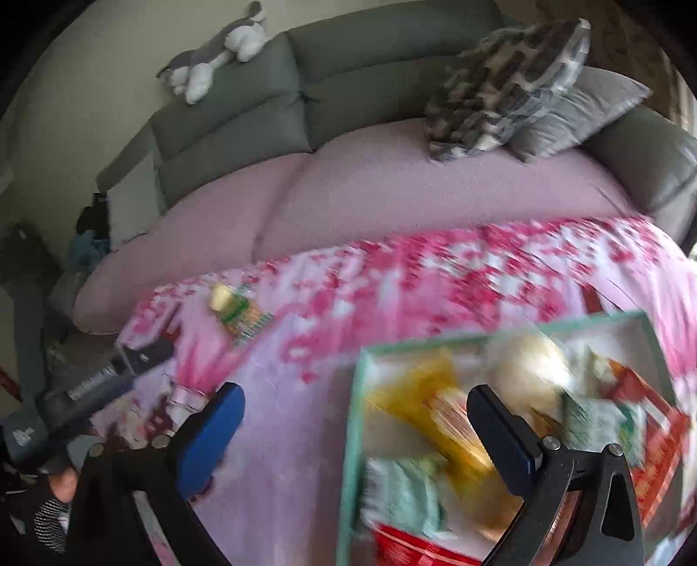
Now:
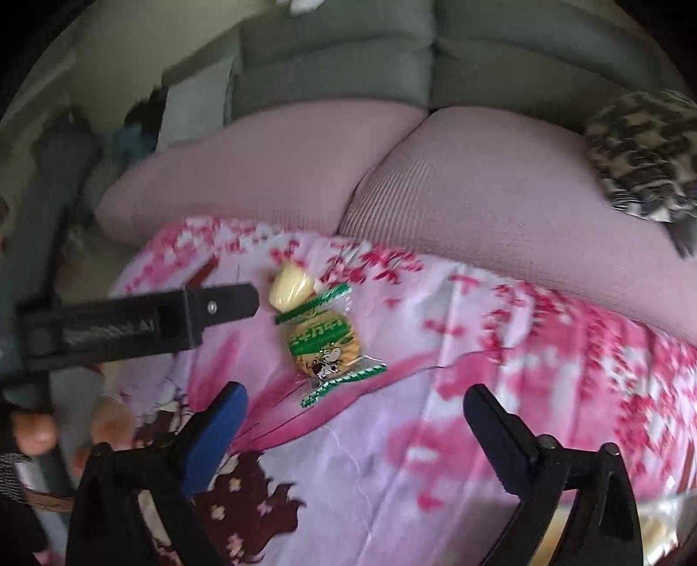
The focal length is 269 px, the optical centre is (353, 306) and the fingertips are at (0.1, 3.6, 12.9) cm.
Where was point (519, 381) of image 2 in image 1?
[353, 294]
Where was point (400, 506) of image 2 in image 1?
[291, 384]
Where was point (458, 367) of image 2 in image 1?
[312, 300]
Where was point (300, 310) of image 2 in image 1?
[227, 305]
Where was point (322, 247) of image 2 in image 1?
[237, 273]
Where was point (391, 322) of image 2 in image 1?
[274, 293]
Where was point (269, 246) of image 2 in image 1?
[208, 283]
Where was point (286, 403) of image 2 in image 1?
[226, 354]
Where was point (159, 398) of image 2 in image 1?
[159, 389]
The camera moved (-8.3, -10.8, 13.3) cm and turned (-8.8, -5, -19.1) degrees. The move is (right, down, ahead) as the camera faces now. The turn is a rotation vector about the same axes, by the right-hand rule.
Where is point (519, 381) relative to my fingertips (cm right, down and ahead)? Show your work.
In image 1: (353, 294)
Lens distortion: too large to triangulate
Depth ≈ 16.2 cm
Right of the camera ≈ 12.0 cm
Down from the camera ≈ 5.4 cm
From the fingertips = (right, down, depth) - fingertips = (12.0, 5.4, 16.2) - (0.1, 3.6, 12.9) = (11.9, 1.8, 3.3) cm
If I closed now, would that point be between the fingertips? no
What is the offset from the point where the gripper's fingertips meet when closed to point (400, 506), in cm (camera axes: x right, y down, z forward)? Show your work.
In image 1: (291, 384)
Lens distortion: too large to triangulate
Depth ≈ 13.2 cm
Right of the camera ≈ 2.9 cm
Down from the camera ≈ 12.5 cm
From the fingertips = (right, down, depth) - fingertips = (2.9, 12.5, 13.2) - (0.1, 3.6, 12.9) = (2.8, 8.9, 0.3) cm
If I closed now, would that point be between the fingertips? no
